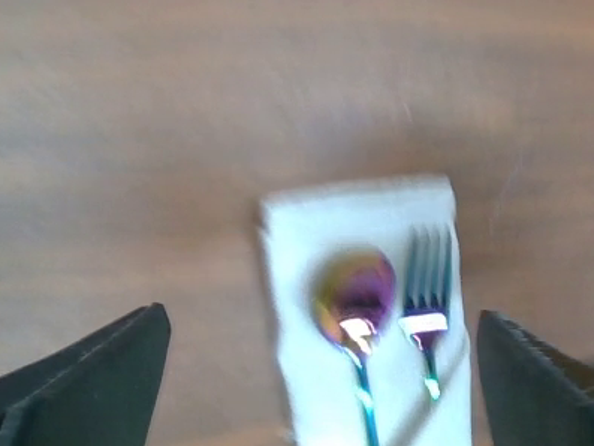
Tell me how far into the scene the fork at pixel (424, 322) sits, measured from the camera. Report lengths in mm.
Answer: 284 mm
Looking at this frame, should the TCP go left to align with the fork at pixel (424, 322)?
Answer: no
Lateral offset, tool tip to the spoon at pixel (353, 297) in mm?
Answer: 9 mm right
